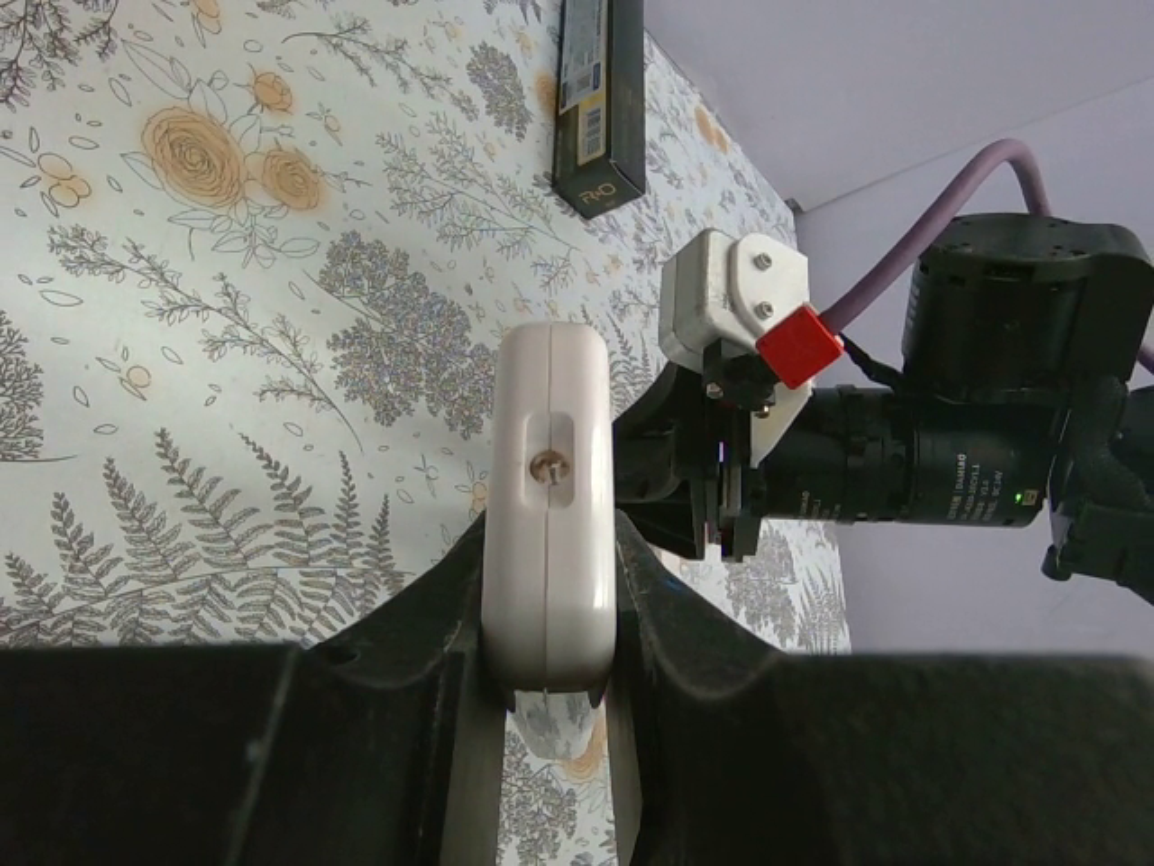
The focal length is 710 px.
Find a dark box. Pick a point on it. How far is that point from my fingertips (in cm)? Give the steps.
Where the fingertips would meet: pixel (556, 525), depth: about 14.9 cm
Dark box: pixel (599, 152), depth: about 44.6 cm
Forward = object depth - fingertip depth = 44.6 - 14.9 = 29.7 cm
Right of the fingertips: about 2.5 cm
Down from the fingertips: about -19.9 cm
Straight-line distance = sqrt(forward^2 + right^2 + down^2) = sqrt(29.7^2 + 2.5^2 + (-19.9)^2) = 35.8 cm
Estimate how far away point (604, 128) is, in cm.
45.0
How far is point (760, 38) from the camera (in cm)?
70.4
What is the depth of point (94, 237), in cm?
23.3
